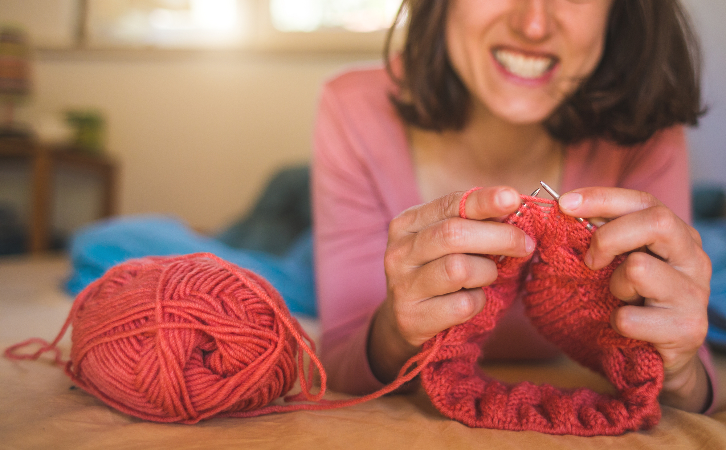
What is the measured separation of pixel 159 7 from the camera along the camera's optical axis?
2.46 m

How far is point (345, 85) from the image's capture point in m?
0.89

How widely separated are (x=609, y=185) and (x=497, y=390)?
0.45 m

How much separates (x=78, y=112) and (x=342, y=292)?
2248mm

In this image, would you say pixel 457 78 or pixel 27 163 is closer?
pixel 457 78

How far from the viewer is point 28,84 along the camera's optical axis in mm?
2281

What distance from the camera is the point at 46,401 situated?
487 millimetres

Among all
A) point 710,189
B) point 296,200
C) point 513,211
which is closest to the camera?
point 513,211

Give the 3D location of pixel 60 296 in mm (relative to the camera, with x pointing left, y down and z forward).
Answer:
(715, 170, 1246)

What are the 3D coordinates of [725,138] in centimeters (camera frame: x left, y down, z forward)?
(-123, -29, 178)

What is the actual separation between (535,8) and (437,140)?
0.86 feet

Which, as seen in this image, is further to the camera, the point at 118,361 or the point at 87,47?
the point at 87,47

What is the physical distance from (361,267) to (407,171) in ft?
0.56

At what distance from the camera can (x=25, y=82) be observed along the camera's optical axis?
2268mm

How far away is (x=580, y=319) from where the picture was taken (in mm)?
521

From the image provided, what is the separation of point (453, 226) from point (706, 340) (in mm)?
767

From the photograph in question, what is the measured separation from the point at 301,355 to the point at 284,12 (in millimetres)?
2217

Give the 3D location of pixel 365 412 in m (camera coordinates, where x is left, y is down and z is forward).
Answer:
(0.00, 0.18, 0.51)

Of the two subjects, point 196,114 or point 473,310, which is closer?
point 473,310

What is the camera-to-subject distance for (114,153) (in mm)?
2604

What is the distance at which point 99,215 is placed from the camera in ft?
8.42

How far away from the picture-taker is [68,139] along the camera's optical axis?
7.84 feet

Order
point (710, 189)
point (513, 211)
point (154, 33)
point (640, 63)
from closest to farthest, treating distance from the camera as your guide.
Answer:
point (513, 211)
point (640, 63)
point (710, 189)
point (154, 33)
